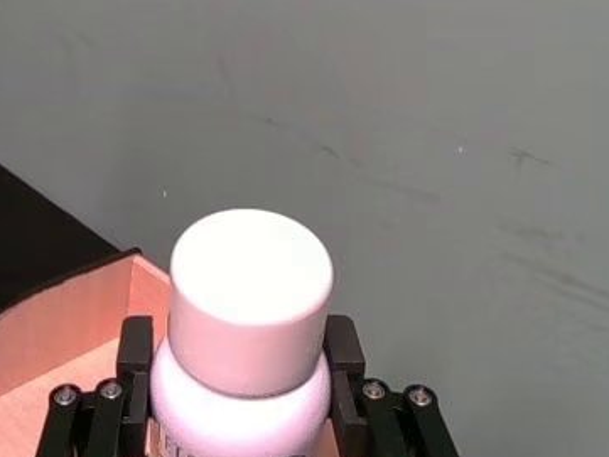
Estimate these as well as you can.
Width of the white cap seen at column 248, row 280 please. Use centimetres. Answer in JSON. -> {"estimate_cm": 3.1}
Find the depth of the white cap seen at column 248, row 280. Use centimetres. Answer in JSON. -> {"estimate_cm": 13.4}
